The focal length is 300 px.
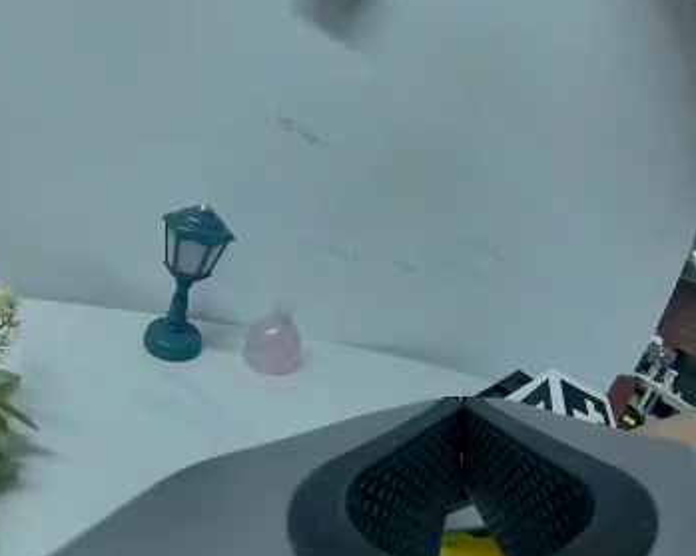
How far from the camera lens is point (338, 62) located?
15.44 inches

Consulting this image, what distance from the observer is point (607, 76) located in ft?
1.537

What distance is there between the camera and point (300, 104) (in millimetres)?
409

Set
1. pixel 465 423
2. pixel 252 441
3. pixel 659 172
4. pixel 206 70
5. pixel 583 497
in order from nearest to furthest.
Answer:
pixel 583 497 < pixel 465 423 < pixel 252 441 < pixel 206 70 < pixel 659 172

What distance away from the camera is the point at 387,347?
23.96 inches

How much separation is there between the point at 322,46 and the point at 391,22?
0.393ft

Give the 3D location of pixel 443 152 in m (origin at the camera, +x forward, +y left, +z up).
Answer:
(0.478, -0.158, 0.222)

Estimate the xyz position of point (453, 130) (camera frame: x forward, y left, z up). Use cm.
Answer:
(46.5, -17.3, 26.2)

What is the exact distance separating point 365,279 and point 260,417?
0.280 meters

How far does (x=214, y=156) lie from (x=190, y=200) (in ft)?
0.229

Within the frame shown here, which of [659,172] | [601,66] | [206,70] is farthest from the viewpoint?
[659,172]

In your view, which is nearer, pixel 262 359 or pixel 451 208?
pixel 262 359

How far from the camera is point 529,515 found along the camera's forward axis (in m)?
0.058

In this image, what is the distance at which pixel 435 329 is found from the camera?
0.624 meters

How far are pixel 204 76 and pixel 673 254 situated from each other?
5.999ft

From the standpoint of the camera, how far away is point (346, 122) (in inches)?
16.96

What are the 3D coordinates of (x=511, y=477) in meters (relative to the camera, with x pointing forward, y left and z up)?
(0.067, -0.040, -0.057)

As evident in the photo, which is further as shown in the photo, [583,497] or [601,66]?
[601,66]

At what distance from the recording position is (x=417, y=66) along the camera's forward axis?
0.411 meters

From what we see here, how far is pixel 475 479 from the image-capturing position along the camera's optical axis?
0.087 meters

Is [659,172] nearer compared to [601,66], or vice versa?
[601,66]

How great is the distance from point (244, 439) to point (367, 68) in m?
0.511

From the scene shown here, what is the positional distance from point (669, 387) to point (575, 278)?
2.961m
